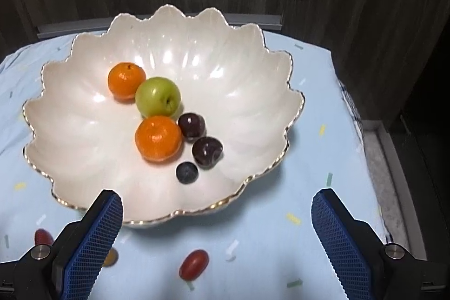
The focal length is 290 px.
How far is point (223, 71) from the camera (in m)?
0.36
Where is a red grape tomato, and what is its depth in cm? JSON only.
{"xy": [193, 264], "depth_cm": 21.4}
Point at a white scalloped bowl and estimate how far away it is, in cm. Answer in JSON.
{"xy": [63, 120], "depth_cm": 29.6}
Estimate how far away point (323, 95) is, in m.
0.34
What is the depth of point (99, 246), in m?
0.09
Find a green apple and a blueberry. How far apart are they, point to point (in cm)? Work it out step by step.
Green apple: at (158, 97), depth ≈ 29.5 cm
Blueberry: at (187, 172), depth ≈ 26.8 cm
Difference across the image ≈ 8.0 cm
Depth difference = 29.5 − 26.8 = 2.7 cm
Total distance = √(difference across the image² + depth difference²) = √(8.0² + 2.7²) = 8.4 cm
